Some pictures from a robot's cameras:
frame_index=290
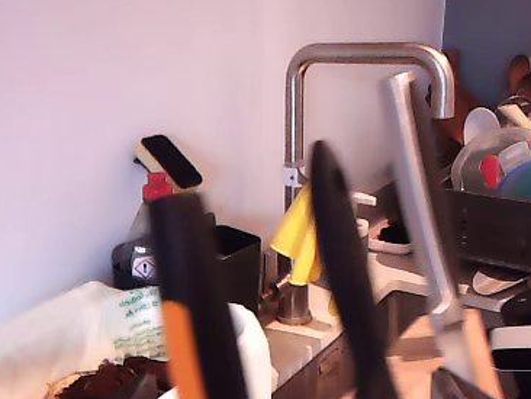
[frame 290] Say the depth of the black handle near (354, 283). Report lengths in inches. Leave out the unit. 10.3
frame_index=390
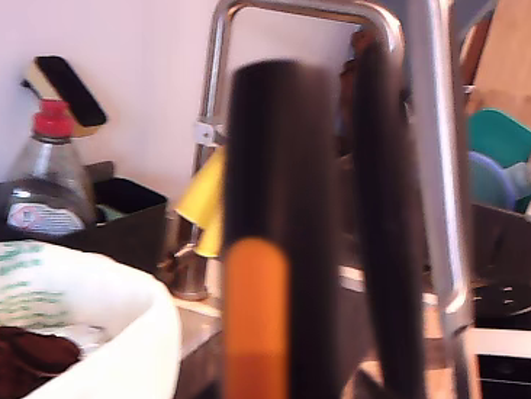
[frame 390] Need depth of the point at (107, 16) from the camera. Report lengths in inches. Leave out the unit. 25.3
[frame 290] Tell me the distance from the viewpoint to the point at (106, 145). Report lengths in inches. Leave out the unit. 26.1
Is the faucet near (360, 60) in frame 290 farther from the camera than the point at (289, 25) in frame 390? no
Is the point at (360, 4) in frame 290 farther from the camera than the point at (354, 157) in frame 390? yes
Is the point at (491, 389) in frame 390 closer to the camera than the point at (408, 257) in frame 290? yes
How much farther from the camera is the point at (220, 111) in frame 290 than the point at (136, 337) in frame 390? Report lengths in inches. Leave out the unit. 15.5
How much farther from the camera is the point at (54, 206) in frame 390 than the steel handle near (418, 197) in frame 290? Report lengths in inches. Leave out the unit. 7.5
